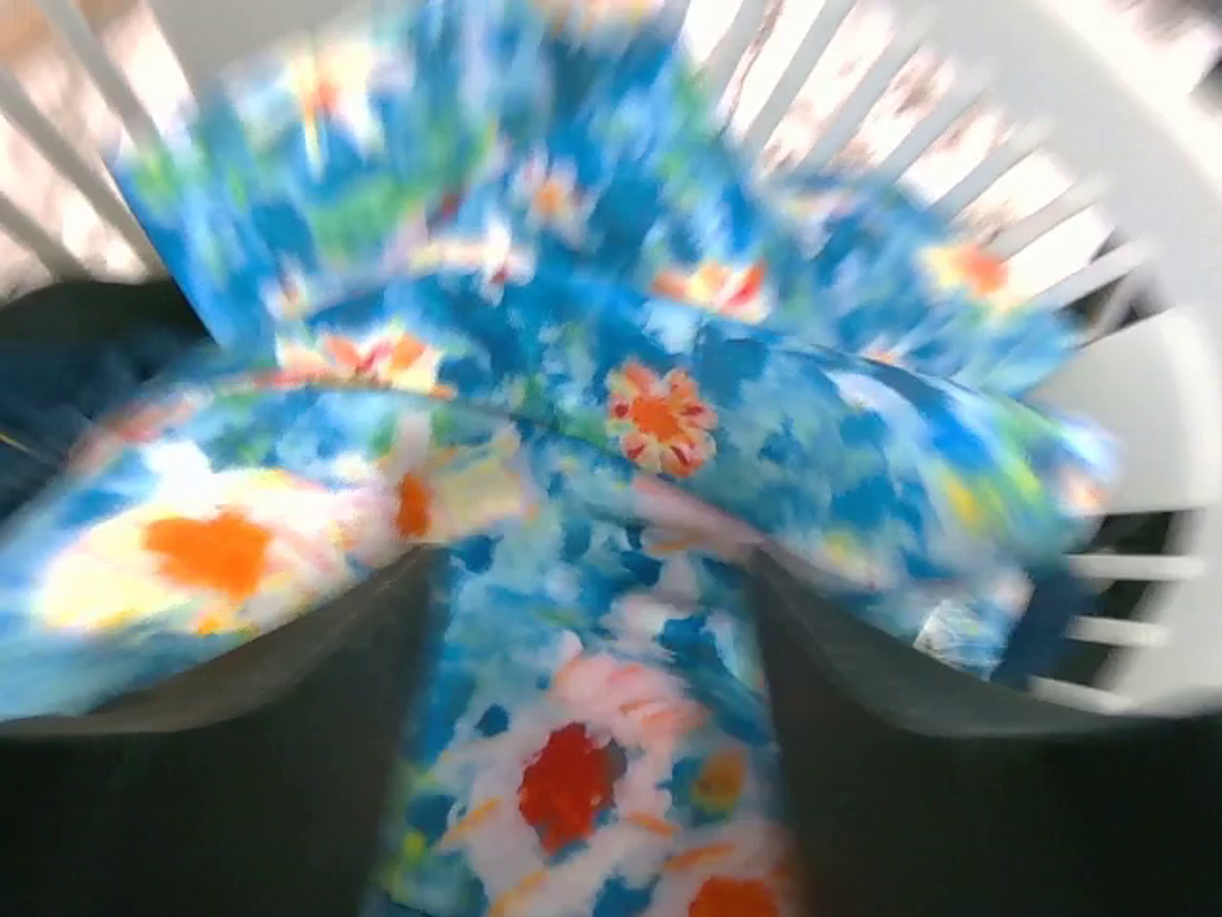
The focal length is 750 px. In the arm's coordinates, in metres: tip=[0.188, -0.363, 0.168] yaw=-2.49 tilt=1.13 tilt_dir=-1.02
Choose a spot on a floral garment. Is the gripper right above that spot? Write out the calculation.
Floral garment: pixel (537, 342)
Going straight down, the gripper lands at: (584, 562)
Offset right in the picture ≈ -0.014 m
Offset up in the picture ≈ 0.033 m
Picture right, in the arm's axes = (cos(yaw), sin(yaw)) = (cos(-2.49), sin(-2.49)) = (-0.795, -0.606)
Picture up, in the arm's axes = (-sin(yaw), cos(yaw)) = (0.606, -0.795)
Move = offset right × picture right + offset up × picture up = -0.014 × (-0.795, -0.606) + 0.033 × (0.606, -0.795) = (0.031, -0.018) m
New position = tip + move = (0.188, -0.363) + (0.031, -0.018) = (0.219, -0.381) m
Distance to move = √(0.031² + (-0.018)²) = 0.036 m
Lined up (within 0.02 m)? 0.036 ≥ 0.02, so no
